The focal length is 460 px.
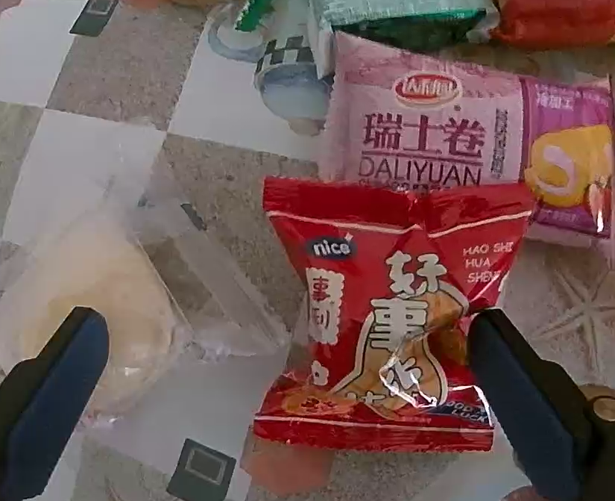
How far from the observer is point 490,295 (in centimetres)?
10.9

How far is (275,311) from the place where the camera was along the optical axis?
15.1 cm

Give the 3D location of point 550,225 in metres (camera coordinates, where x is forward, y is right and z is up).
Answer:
(0.119, 0.070, 0.005)

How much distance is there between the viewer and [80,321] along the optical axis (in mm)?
99

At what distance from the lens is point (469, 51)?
153 millimetres

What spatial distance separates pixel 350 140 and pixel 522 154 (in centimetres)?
4.9

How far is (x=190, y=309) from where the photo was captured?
0.507 ft

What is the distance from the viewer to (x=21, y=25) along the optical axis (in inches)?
7.19

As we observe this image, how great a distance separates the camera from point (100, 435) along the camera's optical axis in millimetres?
152

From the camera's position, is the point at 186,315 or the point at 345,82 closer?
the point at 345,82

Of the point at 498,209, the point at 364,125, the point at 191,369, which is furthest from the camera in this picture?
the point at 191,369

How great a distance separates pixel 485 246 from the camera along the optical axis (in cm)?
10.3

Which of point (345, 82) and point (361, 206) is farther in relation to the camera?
point (345, 82)

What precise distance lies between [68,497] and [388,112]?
186 millimetres

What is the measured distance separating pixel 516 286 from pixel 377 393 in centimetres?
6.1

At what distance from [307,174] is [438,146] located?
0.052 meters

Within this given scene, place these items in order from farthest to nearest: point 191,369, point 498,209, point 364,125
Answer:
point 191,369 > point 364,125 > point 498,209

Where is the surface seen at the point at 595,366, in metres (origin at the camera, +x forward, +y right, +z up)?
(0.136, 0.101, -0.044)

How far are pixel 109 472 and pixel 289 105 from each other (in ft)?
0.508

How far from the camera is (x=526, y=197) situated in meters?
0.102

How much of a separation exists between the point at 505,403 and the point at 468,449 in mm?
39

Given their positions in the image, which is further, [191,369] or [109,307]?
[191,369]

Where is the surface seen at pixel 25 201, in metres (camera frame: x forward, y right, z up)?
(0.168, -0.120, 0.018)
